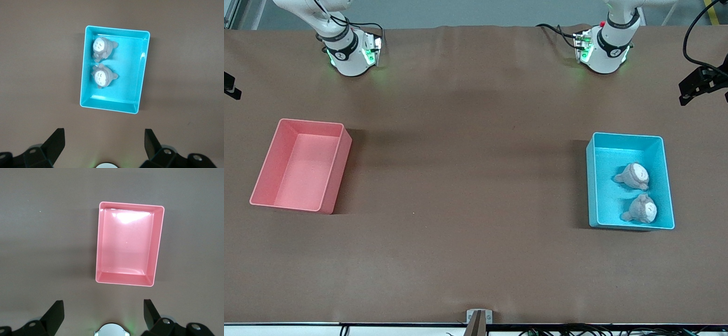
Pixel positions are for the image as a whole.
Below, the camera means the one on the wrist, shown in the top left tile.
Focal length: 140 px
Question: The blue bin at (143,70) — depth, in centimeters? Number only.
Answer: 51.9

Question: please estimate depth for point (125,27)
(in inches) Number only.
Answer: 23.1

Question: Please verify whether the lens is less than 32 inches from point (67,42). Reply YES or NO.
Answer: YES

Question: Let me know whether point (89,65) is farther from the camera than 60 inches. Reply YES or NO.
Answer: NO

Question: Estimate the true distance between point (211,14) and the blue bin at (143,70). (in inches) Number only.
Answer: 14.7

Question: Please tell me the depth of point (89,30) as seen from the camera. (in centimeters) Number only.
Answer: 53.7

